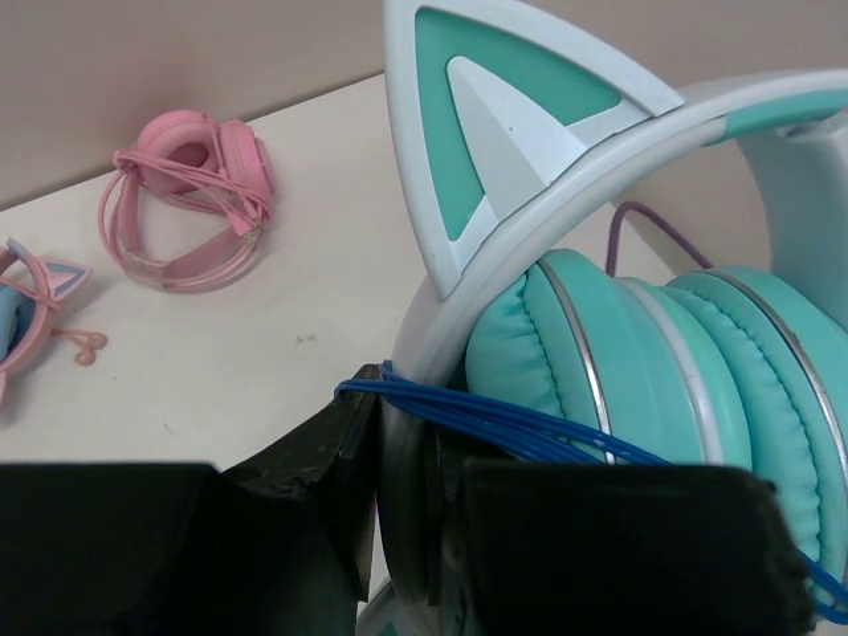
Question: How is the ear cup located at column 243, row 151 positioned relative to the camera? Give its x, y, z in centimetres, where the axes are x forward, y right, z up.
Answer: [58.4, -20.4, 19.3]

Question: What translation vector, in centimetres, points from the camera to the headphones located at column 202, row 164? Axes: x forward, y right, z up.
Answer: [60.1, -25.8, 18.3]

